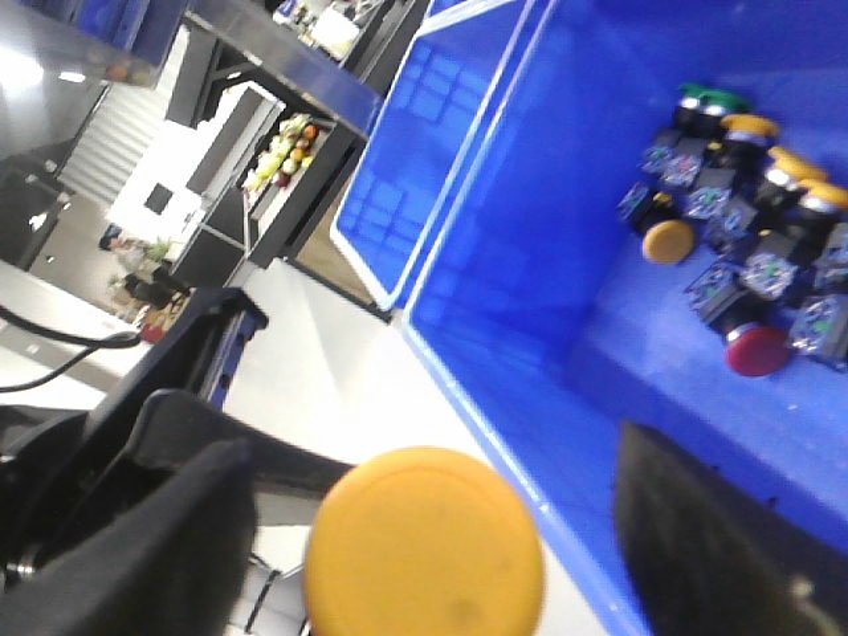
Q: A horizontal scan of the image sees the yellow mushroom button at pixel (x=425, y=549) before the red button at pixel (x=758, y=351). At which edge, left or right, does the scan finish?
A: right
Q: Shifting the red button at pixel (x=758, y=351) which way, left or right in the camera view, would widen the horizontal gap between it and the yellow mushroom button at pixel (x=425, y=549)?
A: right
Q: If the rule is 'grab the red button at pixel (x=758, y=351) unless it is farther from the camera than the yellow mushroom button at pixel (x=425, y=549)', should the red button at pixel (x=758, y=351) be grabbed?
A: no
Q: Does the yellow mushroom button at pixel (x=425, y=549) miss out on being the more distant of it and the red button at pixel (x=758, y=351) from the lens?
A: yes
